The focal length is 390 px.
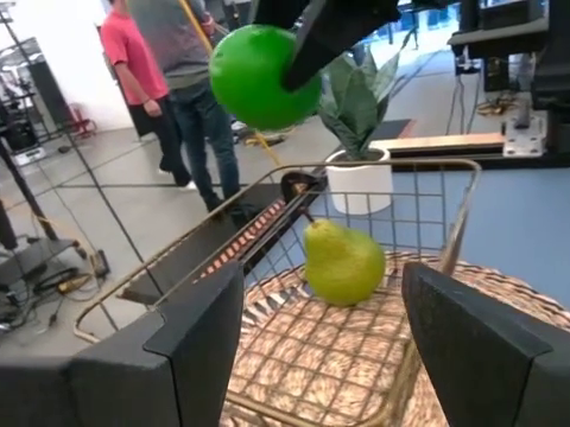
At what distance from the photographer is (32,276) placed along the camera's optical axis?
254.3 centimetres

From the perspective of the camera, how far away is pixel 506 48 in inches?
35.45

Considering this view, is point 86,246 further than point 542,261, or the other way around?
point 86,246

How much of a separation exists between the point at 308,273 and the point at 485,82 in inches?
150.68

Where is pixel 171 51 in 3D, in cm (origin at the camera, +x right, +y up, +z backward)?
(-59.5, 84.9, -201.7)

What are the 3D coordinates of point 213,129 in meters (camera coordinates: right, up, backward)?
(-0.419, 0.487, -2.245)

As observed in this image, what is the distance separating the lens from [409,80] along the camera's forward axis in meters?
4.69

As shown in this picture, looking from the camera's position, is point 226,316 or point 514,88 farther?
point 514,88

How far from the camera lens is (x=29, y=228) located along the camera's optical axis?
127.24 inches

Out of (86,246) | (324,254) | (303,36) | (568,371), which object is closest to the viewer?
(568,371)

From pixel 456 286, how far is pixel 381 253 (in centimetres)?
30.7

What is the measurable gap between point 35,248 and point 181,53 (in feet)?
6.20

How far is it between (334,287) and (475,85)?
4.15 meters

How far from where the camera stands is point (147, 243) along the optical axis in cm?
263.9

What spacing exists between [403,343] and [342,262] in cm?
8.9

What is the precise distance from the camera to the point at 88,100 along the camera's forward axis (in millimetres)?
5504

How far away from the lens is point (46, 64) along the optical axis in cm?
524.8

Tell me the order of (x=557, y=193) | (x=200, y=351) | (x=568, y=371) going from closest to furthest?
(x=568, y=371) → (x=200, y=351) → (x=557, y=193)

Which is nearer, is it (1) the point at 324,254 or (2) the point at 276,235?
(1) the point at 324,254

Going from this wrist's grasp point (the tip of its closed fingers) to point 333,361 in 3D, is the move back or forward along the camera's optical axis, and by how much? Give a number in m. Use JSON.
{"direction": "forward", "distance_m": 0.227}

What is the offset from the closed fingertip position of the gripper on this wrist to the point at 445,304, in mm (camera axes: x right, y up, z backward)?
(23, 1, 29)

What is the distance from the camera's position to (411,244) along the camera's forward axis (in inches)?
18.59

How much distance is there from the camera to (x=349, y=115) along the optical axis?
50.6 cm

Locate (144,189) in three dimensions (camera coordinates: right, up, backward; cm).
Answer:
(-138.6, 23.9, -378.9)

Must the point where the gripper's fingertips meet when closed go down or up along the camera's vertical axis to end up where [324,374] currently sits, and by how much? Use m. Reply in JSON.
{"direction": "down", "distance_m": 0.117}

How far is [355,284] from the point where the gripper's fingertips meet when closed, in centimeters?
27.0

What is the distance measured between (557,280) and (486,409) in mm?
367
